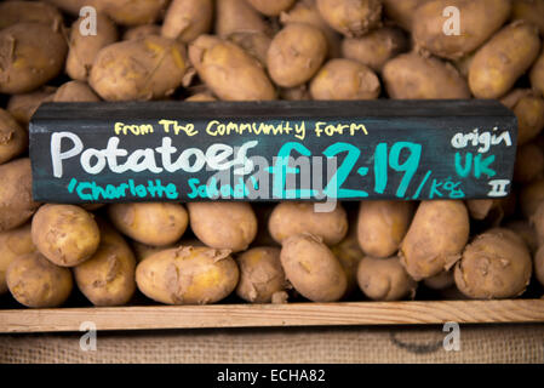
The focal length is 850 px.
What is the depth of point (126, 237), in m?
0.606
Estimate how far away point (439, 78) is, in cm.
59.3
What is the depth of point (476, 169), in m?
0.552
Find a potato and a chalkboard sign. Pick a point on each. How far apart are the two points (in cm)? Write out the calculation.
Potato: pixel (188, 275), depth ≈ 56.1 cm
Chalkboard sign: pixel (270, 150), depth ≈ 54.7 cm
Difference across the image ≈ 9.8 cm
Depth difference = 56.1 - 54.7 = 1.4 cm
Straight-line distance = √(difference across the image² + depth difference²) = √(9.8² + 1.4²) = 9.9 cm
